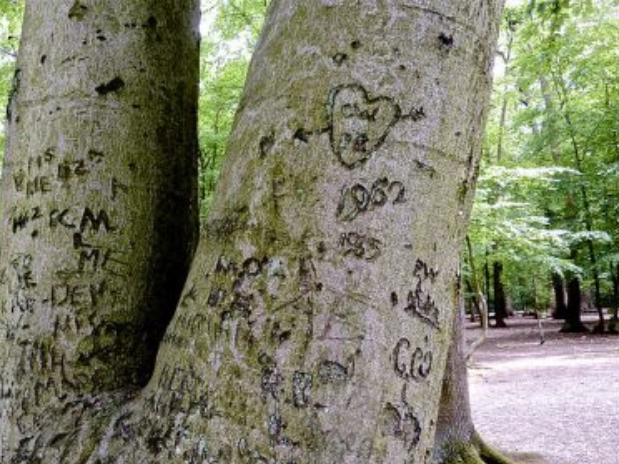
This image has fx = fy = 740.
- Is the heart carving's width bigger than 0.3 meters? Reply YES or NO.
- NO
